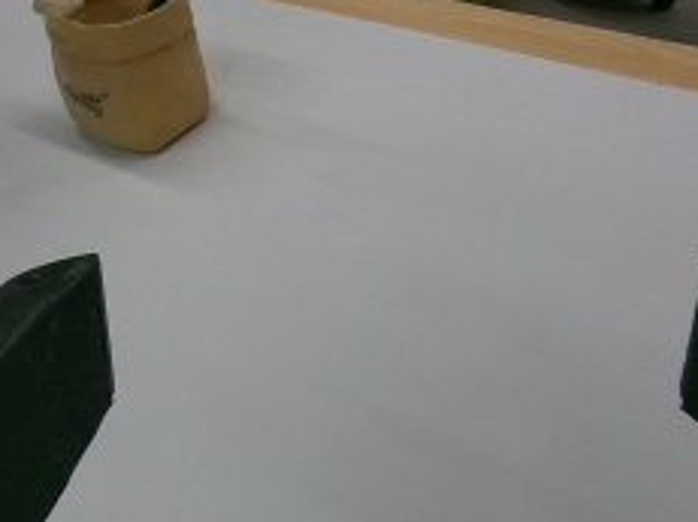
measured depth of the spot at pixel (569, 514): 21.1 cm
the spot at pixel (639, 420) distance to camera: 23.3 cm
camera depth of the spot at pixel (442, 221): 30.8 cm
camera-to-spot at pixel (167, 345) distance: 26.5 cm
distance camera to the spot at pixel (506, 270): 28.5 cm
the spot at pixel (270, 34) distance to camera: 44.5 cm
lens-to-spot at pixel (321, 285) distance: 28.3 cm
